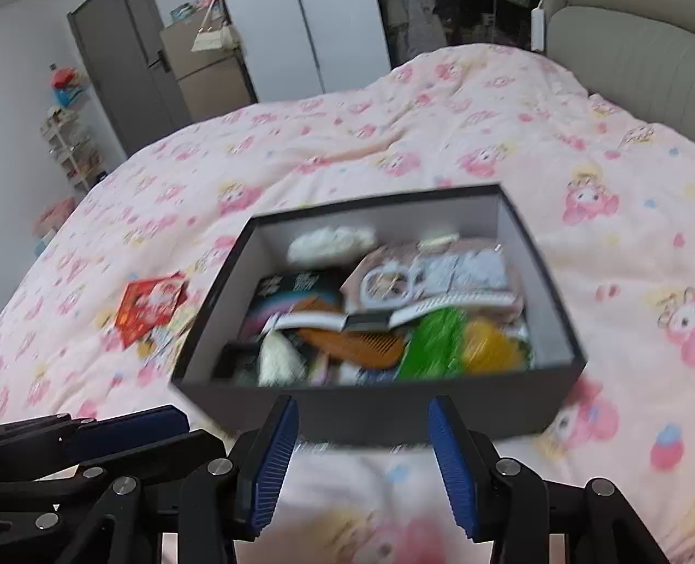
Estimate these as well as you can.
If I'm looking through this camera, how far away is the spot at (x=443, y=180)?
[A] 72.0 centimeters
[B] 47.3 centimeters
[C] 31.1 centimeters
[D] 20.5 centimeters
B
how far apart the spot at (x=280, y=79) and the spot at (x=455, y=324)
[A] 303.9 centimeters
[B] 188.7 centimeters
B
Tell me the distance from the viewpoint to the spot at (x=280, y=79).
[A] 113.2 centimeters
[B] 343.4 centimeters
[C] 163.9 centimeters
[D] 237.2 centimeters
C
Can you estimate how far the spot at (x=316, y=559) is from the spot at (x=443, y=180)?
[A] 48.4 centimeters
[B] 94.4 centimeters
A
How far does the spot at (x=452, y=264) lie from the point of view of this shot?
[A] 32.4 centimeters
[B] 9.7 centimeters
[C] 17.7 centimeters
A
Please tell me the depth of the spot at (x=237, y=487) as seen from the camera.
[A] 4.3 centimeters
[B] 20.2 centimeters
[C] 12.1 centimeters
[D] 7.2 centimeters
D
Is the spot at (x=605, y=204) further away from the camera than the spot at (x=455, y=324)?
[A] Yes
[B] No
A
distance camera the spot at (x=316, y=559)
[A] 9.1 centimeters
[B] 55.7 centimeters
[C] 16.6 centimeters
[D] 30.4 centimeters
C
